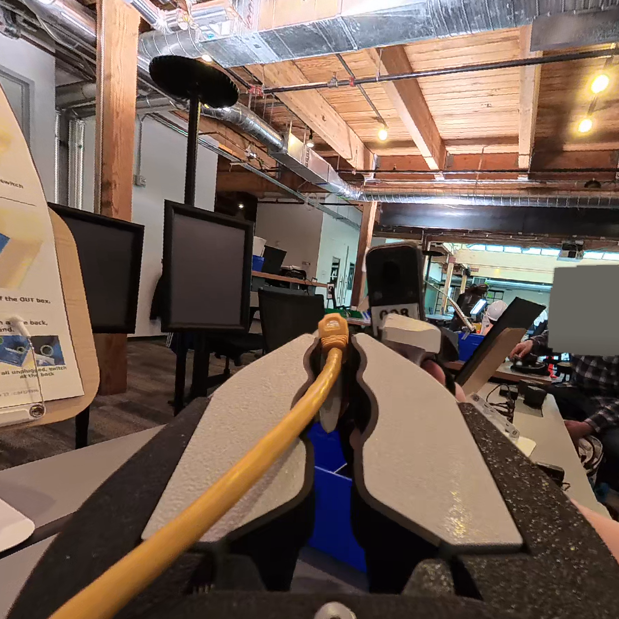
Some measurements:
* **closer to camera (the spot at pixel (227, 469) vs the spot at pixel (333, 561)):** The spot at pixel (227, 469)
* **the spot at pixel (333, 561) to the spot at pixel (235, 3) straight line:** 346cm
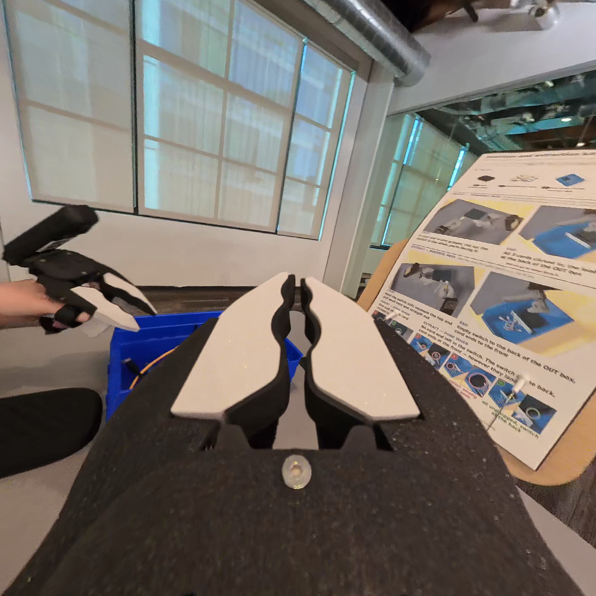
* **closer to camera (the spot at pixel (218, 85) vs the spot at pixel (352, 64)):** The spot at pixel (218, 85)
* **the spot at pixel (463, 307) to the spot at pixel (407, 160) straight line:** 465cm
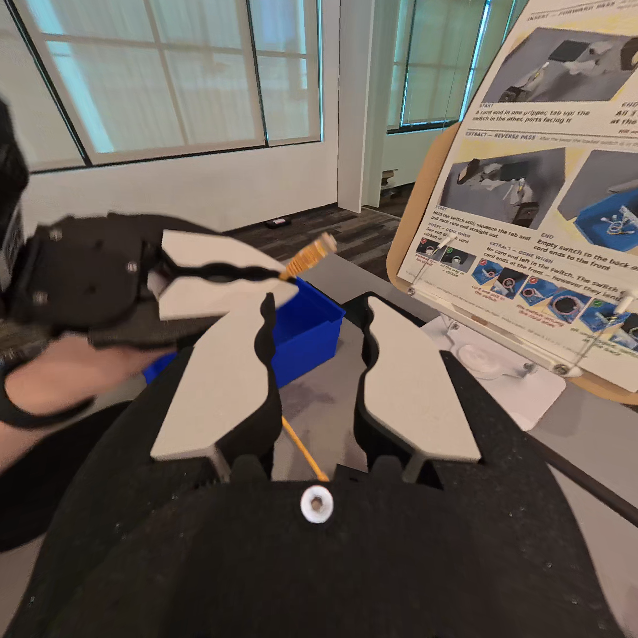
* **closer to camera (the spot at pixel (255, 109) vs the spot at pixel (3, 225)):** The spot at pixel (3, 225)
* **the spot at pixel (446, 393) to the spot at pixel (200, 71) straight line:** 313cm
